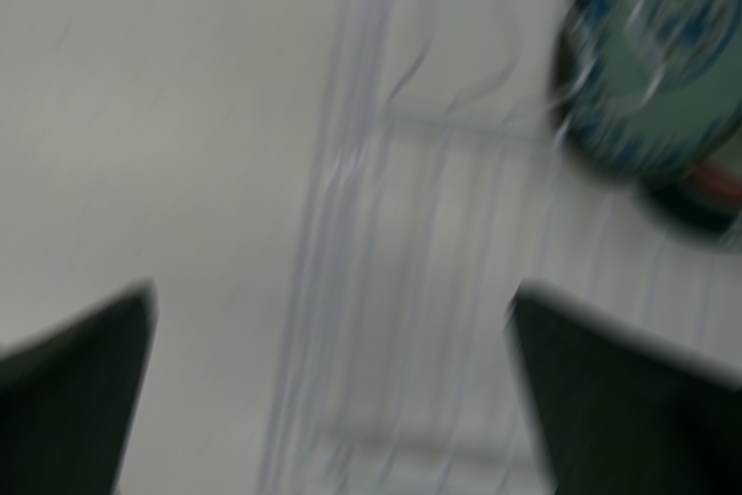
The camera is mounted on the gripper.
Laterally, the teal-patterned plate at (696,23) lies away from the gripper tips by 15.6 centimetres to the right.
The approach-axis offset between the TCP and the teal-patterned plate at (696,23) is 14.4 centimetres.
